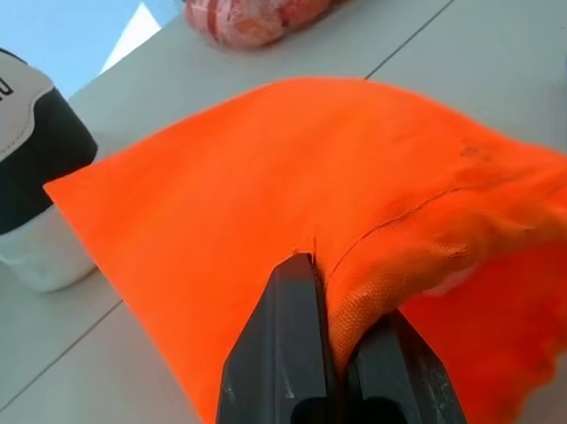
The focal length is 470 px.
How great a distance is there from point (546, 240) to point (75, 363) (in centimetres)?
19.6

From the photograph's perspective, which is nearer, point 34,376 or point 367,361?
point 367,361

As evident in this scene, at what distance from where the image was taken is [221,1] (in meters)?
0.384

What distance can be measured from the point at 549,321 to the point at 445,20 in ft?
0.744

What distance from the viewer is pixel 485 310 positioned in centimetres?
10.6

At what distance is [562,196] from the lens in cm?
9.1

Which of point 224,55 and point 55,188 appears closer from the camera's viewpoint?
point 55,188

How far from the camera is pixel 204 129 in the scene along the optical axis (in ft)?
0.658

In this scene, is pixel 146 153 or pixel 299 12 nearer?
pixel 146 153

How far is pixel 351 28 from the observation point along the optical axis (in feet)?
1.094

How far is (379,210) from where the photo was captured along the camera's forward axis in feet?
0.264

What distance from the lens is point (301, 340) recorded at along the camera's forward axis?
63mm

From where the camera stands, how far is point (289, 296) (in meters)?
0.071

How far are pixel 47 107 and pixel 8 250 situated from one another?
0.256ft

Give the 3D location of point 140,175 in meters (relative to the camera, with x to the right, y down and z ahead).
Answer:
(-0.060, -0.015, 0.193)

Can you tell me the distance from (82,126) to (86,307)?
102 millimetres

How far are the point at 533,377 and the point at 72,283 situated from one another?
0.230 m

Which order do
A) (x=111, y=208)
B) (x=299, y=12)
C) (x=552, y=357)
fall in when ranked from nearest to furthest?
(x=552, y=357) < (x=111, y=208) < (x=299, y=12)

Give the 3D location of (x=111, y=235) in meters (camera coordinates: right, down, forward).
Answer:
(-0.068, 0.009, 0.182)

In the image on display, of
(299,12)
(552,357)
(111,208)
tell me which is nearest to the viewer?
(552,357)

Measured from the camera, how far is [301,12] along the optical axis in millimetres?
353

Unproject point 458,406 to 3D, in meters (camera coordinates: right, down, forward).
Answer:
(0.023, 0.026, 0.060)
